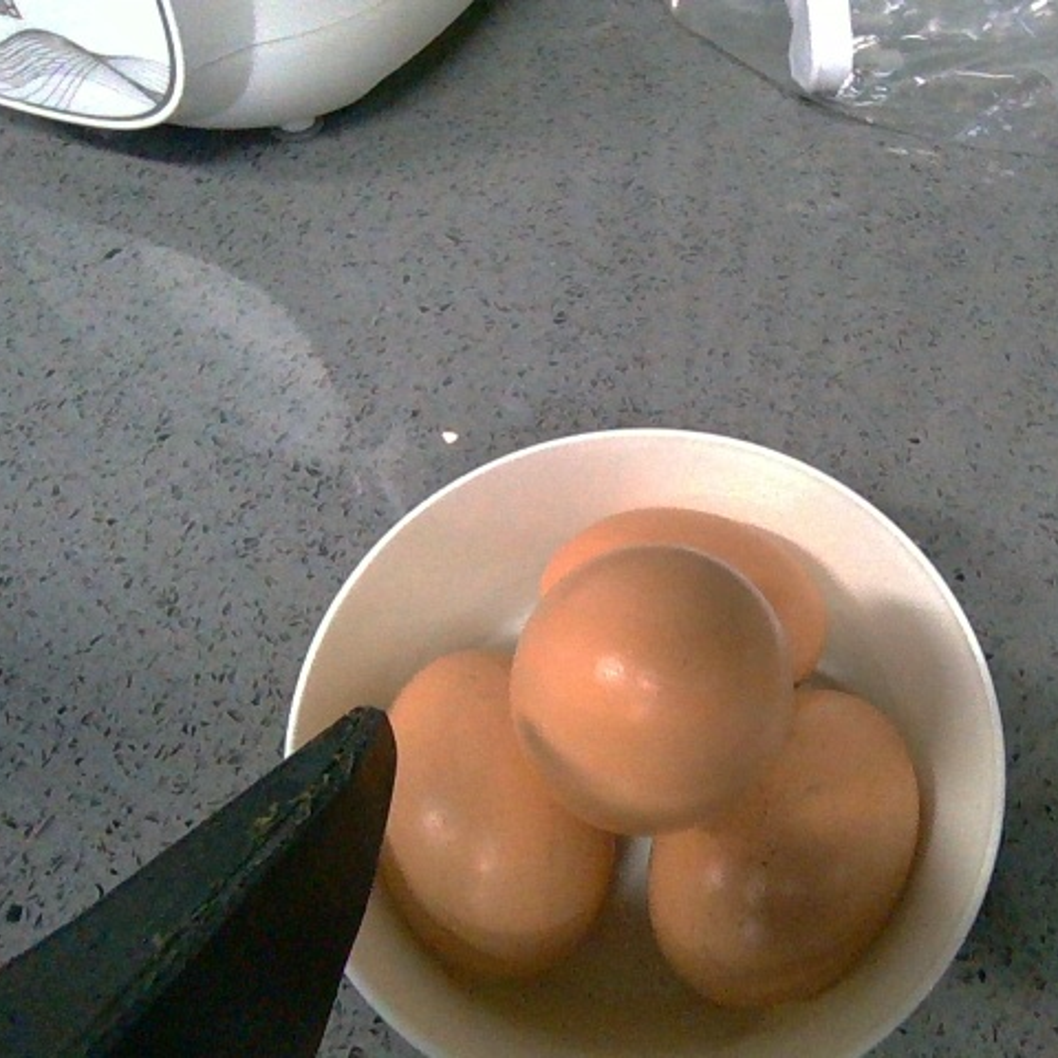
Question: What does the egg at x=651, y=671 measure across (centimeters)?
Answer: 3.8 cm

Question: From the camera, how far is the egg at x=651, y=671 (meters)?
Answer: 0.112 m

